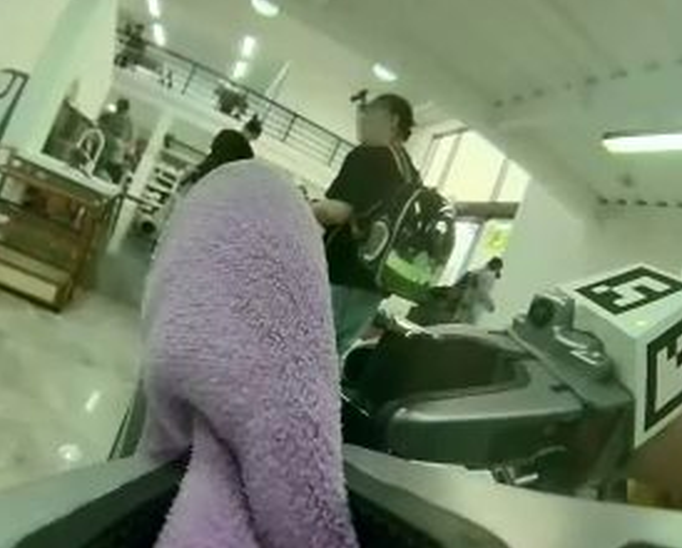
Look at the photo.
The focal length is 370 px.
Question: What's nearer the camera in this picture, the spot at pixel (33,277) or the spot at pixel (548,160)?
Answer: spot at pixel (33,277)

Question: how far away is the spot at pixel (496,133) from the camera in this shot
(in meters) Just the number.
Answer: 3.4

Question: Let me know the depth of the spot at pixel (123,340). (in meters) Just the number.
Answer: 1.9

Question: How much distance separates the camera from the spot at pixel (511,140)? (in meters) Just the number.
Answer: 3.5

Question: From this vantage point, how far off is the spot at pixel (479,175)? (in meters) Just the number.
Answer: 5.4

